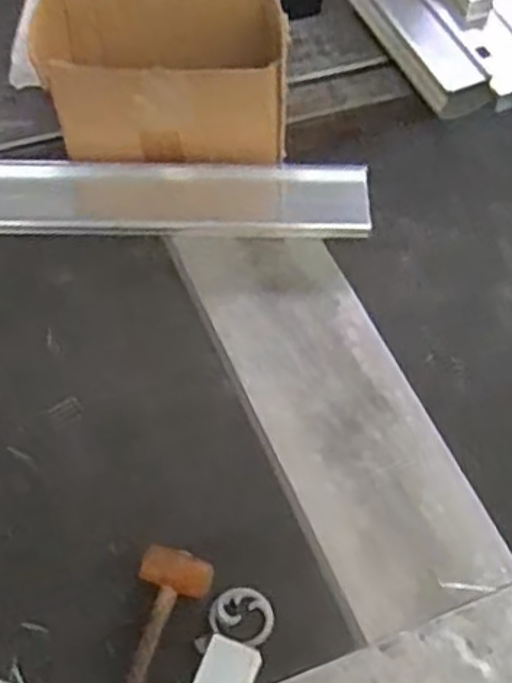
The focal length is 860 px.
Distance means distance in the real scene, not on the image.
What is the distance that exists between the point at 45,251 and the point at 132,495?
1.559 ft

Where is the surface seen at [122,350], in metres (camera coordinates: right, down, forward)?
(-0.247, 0.018, 1.638)

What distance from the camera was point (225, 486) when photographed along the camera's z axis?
5.212ft

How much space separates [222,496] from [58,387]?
36.2 centimetres

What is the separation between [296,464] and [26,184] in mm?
428

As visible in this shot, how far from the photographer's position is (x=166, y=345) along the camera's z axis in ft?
5.38

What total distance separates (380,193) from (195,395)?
55.1 centimetres

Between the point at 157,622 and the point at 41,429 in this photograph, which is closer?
the point at 157,622

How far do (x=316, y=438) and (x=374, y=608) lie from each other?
171mm

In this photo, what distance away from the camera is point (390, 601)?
699mm

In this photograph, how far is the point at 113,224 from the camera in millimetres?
931

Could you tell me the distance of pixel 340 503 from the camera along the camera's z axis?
0.76 meters

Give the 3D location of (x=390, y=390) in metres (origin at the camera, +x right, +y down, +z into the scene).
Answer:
(0.135, 0.050, 0.842)

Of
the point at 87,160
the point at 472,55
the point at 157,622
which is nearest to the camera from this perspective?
the point at 87,160

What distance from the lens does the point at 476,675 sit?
0.66 m

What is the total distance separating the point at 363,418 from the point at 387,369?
75mm

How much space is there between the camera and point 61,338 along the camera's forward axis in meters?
1.63

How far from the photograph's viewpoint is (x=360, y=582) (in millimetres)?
711

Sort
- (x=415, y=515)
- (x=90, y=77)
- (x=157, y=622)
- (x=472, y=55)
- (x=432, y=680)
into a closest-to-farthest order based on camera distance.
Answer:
(x=432, y=680), (x=415, y=515), (x=90, y=77), (x=472, y=55), (x=157, y=622)

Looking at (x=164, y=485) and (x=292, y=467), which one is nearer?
(x=292, y=467)

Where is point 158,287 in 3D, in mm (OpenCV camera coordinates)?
(-181, -100, 1658)

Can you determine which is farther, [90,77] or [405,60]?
[405,60]

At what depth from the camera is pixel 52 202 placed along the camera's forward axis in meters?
0.94
